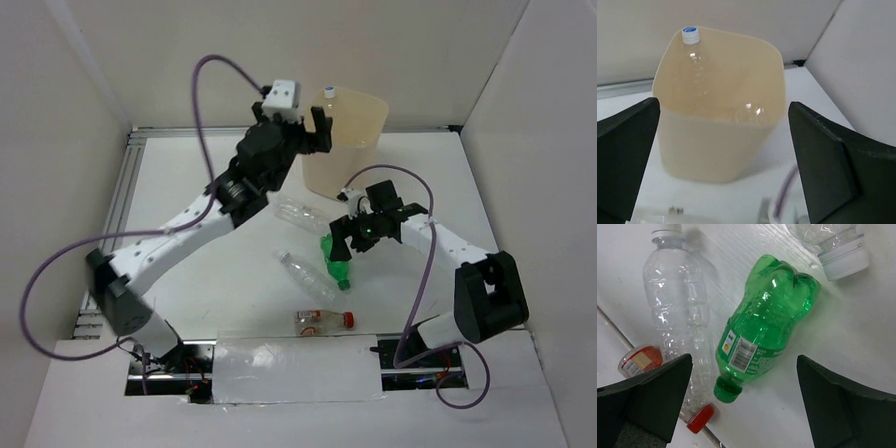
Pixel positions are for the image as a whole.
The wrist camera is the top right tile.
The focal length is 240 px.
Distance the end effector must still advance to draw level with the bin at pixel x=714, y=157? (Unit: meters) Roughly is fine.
0.08 m
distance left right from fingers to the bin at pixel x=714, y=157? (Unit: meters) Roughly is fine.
left by 0.03 m
